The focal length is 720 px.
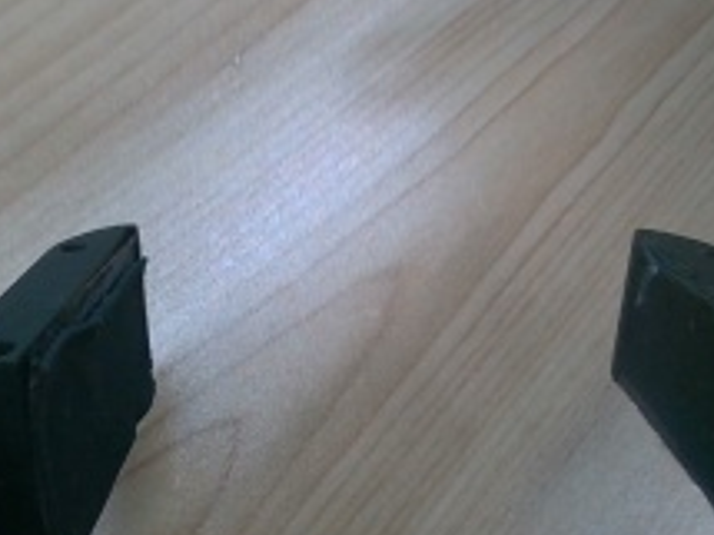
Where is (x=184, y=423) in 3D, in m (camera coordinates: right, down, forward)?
(-0.028, 0.025, 0.116)

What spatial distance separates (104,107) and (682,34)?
0.133 meters

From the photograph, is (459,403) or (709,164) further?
(709,164)

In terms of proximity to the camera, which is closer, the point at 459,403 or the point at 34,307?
the point at 34,307

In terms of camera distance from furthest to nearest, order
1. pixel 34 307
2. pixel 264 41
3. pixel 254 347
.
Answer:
pixel 264 41 > pixel 254 347 > pixel 34 307

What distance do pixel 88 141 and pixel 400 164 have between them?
6.0 centimetres

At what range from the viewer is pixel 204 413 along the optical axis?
0.385ft

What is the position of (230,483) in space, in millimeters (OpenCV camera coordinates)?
(-20, 34, 114)

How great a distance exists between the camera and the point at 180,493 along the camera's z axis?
11.2 centimetres

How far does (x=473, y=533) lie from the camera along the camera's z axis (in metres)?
0.117

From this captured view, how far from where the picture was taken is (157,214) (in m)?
0.131

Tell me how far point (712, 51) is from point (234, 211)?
0.395 ft

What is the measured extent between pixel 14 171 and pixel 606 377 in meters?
0.114

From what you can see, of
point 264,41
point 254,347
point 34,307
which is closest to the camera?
point 34,307

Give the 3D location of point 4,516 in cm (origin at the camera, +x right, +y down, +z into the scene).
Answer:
(-3.6, 2.5, 7.2)

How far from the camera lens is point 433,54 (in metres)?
0.157

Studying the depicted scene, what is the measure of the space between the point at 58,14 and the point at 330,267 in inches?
3.01

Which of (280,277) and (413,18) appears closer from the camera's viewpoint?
(280,277)

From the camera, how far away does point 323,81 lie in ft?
0.491

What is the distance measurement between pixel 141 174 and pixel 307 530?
70mm

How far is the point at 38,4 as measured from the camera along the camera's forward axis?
14.5 centimetres

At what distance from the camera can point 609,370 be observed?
134 mm

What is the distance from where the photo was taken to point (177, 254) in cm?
12.8
